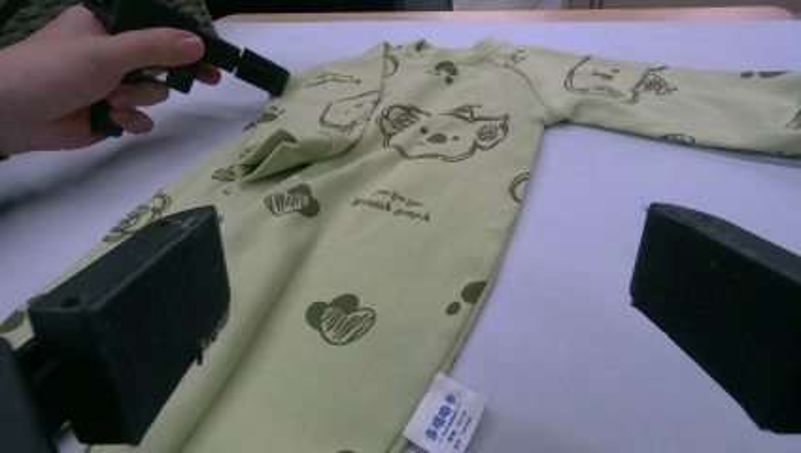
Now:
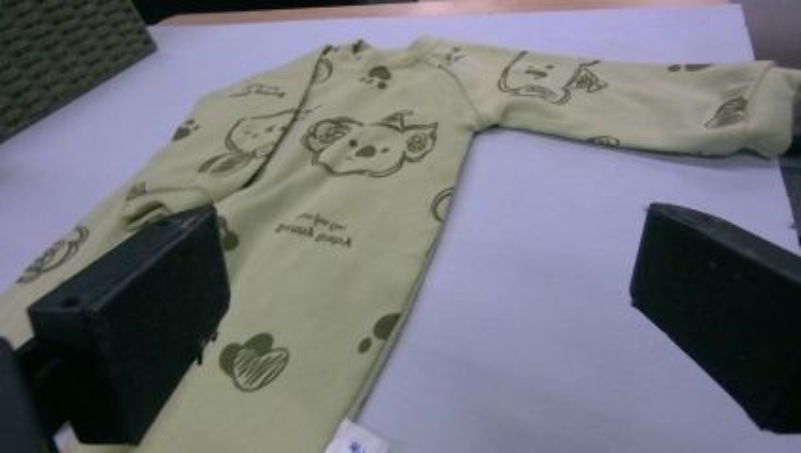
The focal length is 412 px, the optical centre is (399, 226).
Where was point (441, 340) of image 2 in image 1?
[527, 309]
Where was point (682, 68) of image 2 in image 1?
[756, 75]
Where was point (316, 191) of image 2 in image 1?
[390, 171]
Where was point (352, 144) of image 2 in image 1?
[423, 131]
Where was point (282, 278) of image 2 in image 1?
[363, 246]
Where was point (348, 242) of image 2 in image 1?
[426, 217]
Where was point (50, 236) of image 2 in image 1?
[129, 200]
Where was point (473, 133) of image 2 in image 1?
[544, 126]
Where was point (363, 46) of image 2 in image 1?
[425, 45]
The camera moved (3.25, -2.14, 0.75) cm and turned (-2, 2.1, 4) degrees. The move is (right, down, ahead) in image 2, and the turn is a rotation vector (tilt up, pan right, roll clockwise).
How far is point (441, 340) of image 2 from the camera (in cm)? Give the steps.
Match in image 1: (527, 309)
Lens distortion: small
Without the rotation = (527, 309) rotated by (2, -2.1, -4) degrees = (515, 285)
Parallax in x = 515 - 441 = 74 px
Pixels from centre = 515 - 399 = 116 px
Depth = (focal length * move right - pixels from centre * move ahead) / parallax = (412 * 3.25 - 116 * 0.75) / 74 = (1339 - 87) / 74 = 1252 / 74 = 16.9 cm
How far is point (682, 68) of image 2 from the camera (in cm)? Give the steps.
Match in image 1: (756, 75)
Lens distortion: small
Without the rotation = (756, 75) rotated by (2, -2.1, -4) degrees = (724, 40)
Parallax in x = 724 - 682 = 42 px
Pixels from centre = 724 - 399 = 325 px
Depth = (focal length * move right - pixels from centre * move ahead) / parallax = (412 * 3.25 - 325 * 0.75) / 42 = (1339 - 243.75) / 42 = 1095.25 / 42 = 26.1 cm
